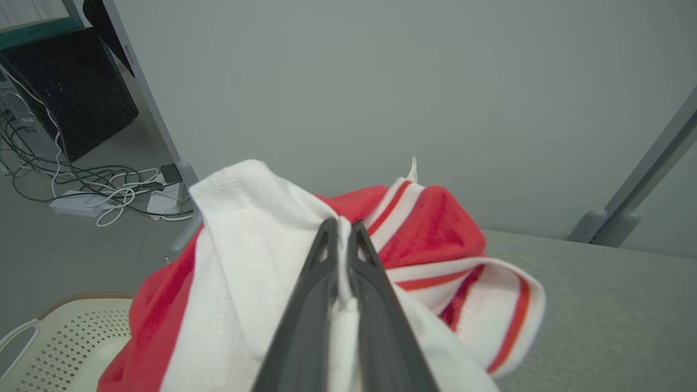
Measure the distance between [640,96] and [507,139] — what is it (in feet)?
0.64

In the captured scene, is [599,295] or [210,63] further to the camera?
[210,63]

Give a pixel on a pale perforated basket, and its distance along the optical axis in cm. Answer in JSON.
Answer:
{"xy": [60, 343], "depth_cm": 47.3}

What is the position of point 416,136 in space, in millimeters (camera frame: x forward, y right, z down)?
(504, 130, -102)

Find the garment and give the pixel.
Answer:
(245, 256)

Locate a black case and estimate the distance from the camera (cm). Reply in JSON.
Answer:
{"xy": [70, 82], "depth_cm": 103.4}

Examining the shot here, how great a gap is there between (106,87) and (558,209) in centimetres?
177.4

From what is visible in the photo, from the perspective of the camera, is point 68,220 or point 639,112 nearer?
point 639,112

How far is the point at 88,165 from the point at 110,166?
128mm

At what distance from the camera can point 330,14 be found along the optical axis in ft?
1.33

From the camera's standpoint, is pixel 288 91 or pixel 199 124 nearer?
pixel 288 91

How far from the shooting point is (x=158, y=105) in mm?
562

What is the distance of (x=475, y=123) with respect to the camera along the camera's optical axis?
1.532ft

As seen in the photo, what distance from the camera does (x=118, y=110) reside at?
130.8 cm

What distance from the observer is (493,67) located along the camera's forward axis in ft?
1.34

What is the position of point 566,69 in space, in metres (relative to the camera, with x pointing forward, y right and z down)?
(0.389, 0.328, -0.184)

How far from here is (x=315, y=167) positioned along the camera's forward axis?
1.948 feet

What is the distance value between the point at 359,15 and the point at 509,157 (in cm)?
35.9

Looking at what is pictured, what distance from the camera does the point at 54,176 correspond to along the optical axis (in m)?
1.05

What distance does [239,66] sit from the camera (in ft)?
1.57
